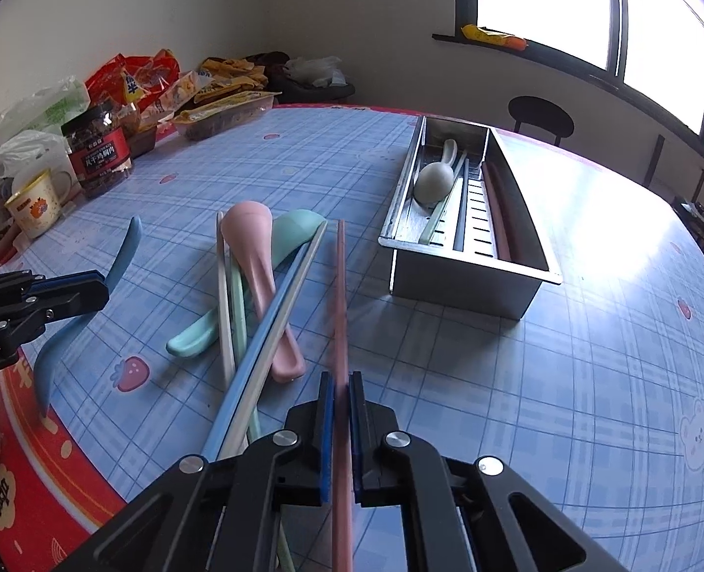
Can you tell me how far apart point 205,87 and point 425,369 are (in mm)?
1051

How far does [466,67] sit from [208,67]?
3.161ft

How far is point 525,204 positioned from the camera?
0.587 feet

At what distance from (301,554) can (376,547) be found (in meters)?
0.03

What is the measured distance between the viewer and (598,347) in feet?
0.47

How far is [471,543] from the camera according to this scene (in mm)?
52

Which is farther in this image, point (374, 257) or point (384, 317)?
point (374, 257)

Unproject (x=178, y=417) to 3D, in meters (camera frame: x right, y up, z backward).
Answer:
(-0.085, -0.064, -0.121)

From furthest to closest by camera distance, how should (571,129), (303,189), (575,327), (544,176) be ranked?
(571,129) > (544,176) > (303,189) > (575,327)

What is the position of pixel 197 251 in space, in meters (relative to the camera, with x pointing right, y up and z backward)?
(-0.119, 0.028, -0.212)

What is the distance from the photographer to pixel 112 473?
0.09m

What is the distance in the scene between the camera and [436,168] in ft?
0.82

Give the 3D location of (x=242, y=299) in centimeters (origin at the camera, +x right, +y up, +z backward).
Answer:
(-6.0, -0.7, -16.0)

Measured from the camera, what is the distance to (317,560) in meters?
0.08

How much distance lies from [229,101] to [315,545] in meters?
0.64

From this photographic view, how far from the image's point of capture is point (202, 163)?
0.35 m

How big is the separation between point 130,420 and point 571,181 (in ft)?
1.67

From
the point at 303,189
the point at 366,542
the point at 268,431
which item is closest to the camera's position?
the point at 366,542

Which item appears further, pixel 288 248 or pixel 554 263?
pixel 288 248

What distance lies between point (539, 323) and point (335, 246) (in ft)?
0.47

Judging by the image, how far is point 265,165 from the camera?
317 mm

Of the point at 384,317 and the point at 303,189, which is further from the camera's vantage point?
the point at 303,189

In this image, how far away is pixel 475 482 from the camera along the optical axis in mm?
62
